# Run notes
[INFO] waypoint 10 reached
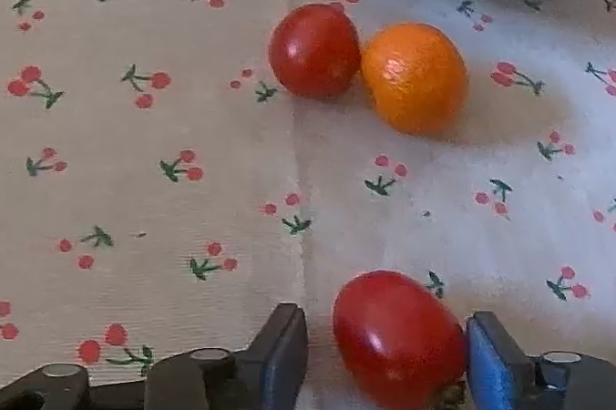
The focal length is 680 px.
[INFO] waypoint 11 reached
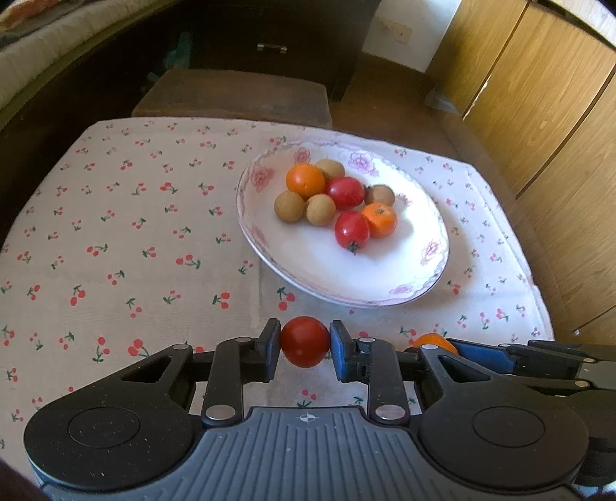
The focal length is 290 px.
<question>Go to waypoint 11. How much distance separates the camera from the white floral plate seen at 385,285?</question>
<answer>approx. 22.4 cm</answer>
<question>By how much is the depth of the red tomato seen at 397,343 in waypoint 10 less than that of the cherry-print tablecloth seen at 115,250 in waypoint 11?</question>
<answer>4.8 cm</answer>
